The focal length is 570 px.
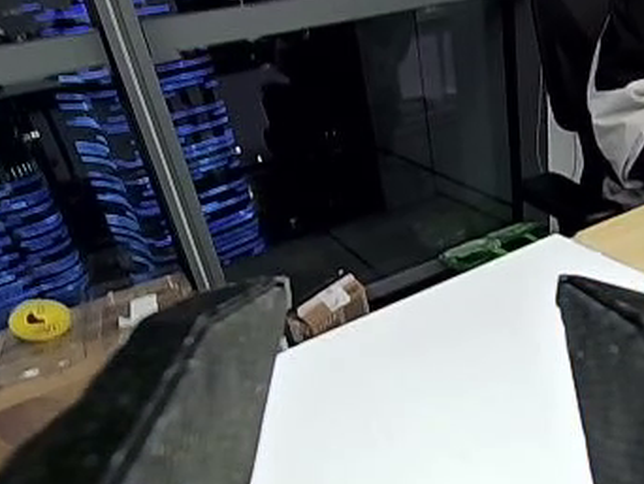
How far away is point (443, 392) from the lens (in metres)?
0.40

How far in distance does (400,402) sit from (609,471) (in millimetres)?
333

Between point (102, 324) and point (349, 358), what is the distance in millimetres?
1075

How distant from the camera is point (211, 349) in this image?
7.5 cm

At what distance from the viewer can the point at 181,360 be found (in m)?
0.07

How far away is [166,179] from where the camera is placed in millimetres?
1356

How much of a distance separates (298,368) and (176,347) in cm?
40.0

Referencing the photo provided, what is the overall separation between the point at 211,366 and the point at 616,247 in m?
0.55

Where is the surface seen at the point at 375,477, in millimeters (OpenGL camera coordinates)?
(33, -143, -343)

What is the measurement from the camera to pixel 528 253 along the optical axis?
0.54m

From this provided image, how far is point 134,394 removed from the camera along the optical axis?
65mm

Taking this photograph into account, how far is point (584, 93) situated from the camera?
993 millimetres

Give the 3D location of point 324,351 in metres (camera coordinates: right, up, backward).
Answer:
(0.003, -0.090, -0.475)

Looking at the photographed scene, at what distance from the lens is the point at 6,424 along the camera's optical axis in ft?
3.87

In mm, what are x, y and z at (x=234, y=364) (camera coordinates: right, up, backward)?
(-12, -17, -82)

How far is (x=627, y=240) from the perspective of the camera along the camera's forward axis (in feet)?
1.79
